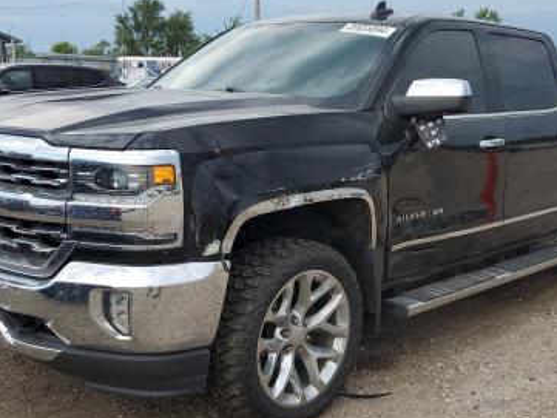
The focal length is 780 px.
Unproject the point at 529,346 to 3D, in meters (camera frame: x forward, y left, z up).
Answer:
(4.67, -1.56, -0.85)

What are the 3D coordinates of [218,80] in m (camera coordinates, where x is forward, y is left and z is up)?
(4.46, 0.34, 0.73)

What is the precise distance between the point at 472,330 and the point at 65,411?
255cm

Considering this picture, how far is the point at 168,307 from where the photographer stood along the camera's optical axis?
9.85 ft

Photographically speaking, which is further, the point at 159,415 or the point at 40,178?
the point at 159,415

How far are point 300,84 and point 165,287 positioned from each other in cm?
156

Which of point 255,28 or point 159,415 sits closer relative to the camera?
point 159,415

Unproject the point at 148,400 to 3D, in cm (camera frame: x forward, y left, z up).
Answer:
(401, 65, -97)

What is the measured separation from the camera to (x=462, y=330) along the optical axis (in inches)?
196

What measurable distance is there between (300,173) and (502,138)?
66.6 inches

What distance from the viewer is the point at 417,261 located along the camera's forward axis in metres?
4.15

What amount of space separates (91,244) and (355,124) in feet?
4.48

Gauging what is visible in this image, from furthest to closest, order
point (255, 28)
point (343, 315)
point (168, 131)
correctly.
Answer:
point (255, 28) → point (343, 315) → point (168, 131)

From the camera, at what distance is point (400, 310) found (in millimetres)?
3969

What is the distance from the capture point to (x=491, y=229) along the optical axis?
457cm

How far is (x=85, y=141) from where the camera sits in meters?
3.03

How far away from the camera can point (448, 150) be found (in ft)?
13.5

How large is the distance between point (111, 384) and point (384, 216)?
1507 millimetres

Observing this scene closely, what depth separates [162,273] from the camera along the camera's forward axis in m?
2.99

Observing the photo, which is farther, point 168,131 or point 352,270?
point 352,270

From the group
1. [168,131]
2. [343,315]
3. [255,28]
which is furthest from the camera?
[255,28]

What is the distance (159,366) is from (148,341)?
0.37 ft

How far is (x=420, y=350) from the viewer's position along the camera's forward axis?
4.60 m
